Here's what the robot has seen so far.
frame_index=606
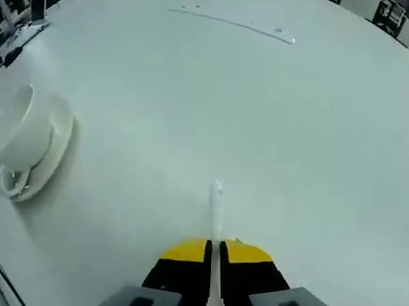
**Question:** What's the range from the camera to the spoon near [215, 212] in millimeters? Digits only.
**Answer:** 158

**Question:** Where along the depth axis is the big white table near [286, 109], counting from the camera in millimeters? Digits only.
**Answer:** 208

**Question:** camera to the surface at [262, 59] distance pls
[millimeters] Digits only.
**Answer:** 255

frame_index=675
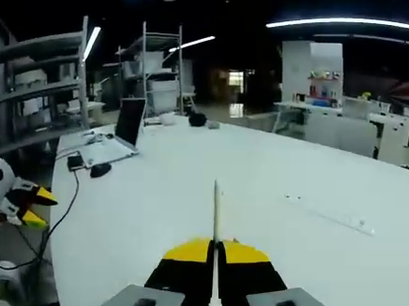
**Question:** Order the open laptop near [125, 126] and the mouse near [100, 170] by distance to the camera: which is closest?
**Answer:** mouse

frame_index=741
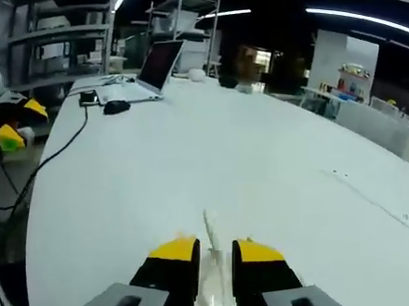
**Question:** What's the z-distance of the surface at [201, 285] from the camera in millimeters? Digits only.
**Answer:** 167

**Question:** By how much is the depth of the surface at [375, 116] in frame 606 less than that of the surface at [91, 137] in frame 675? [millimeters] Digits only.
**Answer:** 1034

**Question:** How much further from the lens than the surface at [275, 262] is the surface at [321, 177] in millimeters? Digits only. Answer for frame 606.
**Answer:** 33

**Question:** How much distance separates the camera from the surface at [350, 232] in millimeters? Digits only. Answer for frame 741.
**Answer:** 234

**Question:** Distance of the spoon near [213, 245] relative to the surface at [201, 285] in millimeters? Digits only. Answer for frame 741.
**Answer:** 56

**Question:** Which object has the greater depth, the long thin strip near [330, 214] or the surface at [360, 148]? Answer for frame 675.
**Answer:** surface at [360, 148]

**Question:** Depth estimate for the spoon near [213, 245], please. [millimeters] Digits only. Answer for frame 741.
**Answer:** 216

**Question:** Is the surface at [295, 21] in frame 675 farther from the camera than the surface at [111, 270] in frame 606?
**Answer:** Yes.

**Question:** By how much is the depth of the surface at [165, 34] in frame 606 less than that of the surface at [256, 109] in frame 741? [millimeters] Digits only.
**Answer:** 513

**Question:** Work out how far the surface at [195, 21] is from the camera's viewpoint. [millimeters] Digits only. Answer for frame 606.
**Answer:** 324

